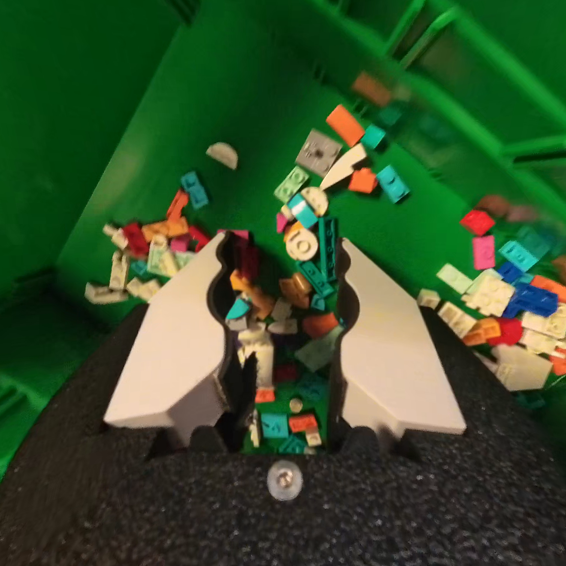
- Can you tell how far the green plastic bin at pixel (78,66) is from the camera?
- 10.3 cm or so.
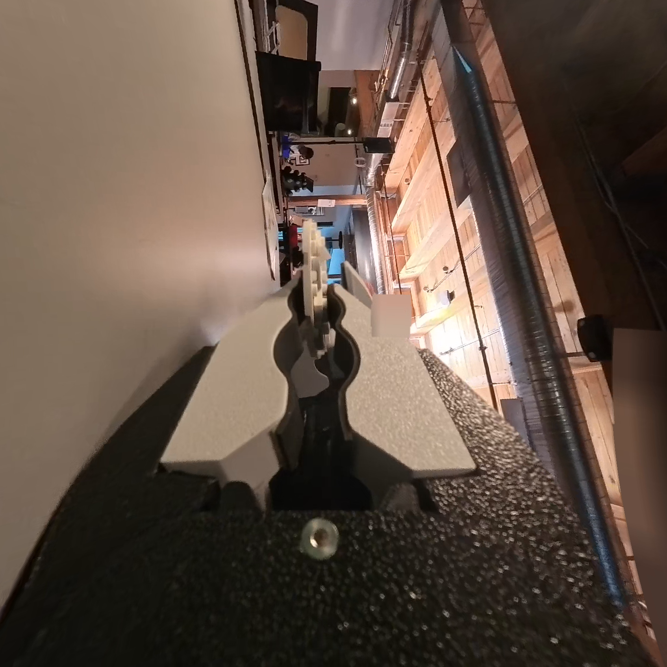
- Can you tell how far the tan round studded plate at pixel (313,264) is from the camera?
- 11.7 cm or so.
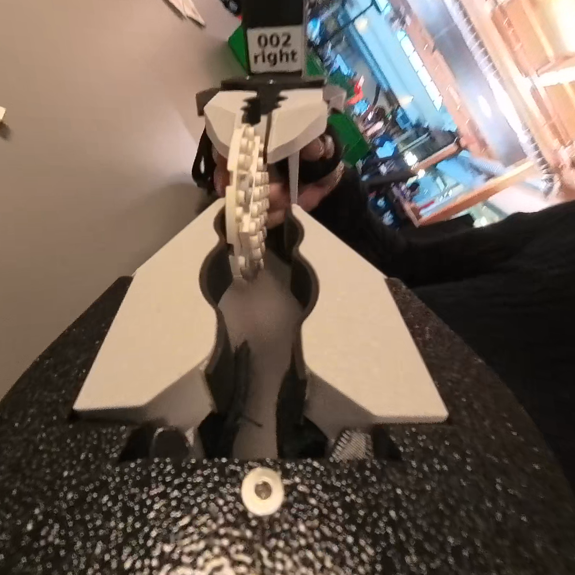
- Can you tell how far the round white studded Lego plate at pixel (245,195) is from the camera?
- 11.9 cm or so.
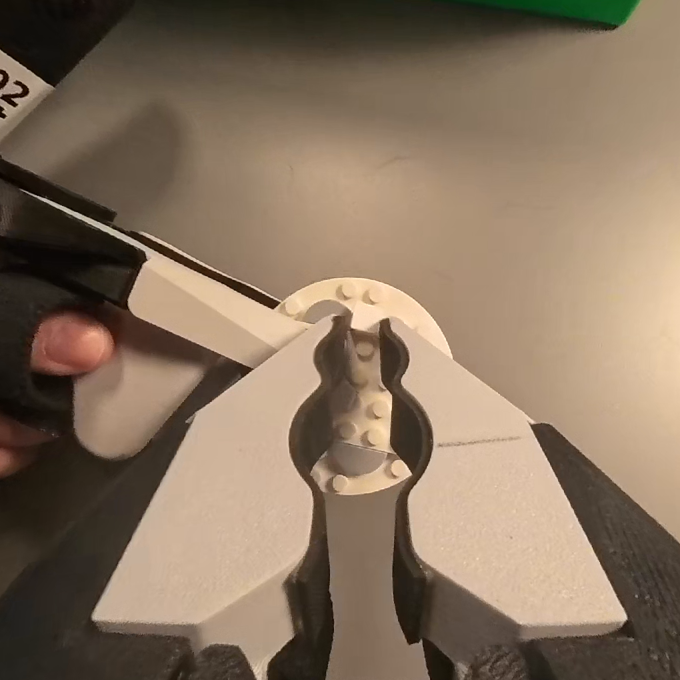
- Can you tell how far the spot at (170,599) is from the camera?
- 6.6 cm or so.
